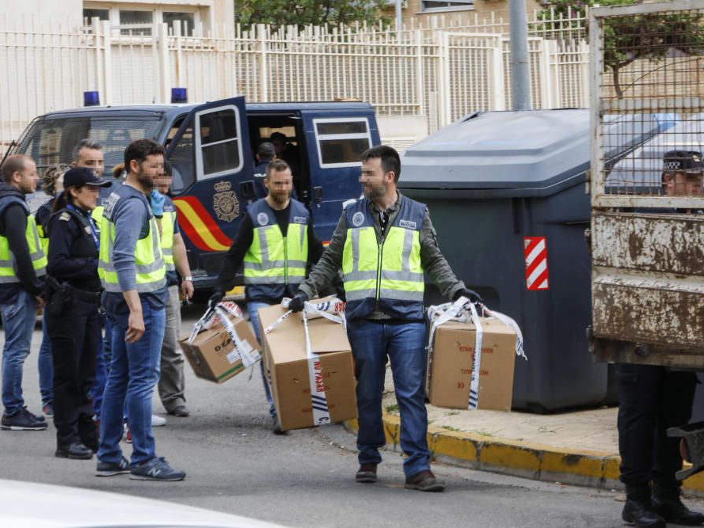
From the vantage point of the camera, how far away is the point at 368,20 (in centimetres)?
4627

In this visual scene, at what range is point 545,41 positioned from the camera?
42047 mm

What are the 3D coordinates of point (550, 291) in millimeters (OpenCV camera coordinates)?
(1145, 160, 13462)

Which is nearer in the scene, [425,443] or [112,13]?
[425,443]

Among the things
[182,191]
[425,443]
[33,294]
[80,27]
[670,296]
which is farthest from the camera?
[80,27]

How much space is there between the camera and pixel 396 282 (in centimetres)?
1172

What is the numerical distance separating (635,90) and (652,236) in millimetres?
724

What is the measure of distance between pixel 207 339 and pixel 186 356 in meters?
0.45

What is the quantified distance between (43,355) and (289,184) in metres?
1.85

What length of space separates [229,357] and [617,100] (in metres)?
4.26

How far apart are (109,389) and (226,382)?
5.78m

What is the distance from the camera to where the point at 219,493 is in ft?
38.0

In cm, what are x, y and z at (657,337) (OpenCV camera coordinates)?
(123, 30, 937)

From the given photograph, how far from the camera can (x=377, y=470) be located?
12.6 metres

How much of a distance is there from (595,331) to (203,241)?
40.7ft

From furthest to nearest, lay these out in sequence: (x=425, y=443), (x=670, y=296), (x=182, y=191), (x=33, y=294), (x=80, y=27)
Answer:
(x=80, y=27)
(x=182, y=191)
(x=33, y=294)
(x=425, y=443)
(x=670, y=296)

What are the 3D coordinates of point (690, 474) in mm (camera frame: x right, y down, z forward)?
(1424, 887, 9841)

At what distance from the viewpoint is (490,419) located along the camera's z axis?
13777 mm

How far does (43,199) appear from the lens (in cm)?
2146

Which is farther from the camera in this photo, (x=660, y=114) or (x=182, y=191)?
(x=182, y=191)

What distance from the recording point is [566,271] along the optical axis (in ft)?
44.3

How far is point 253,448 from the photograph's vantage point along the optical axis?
13793 mm

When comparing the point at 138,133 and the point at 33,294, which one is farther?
the point at 138,133
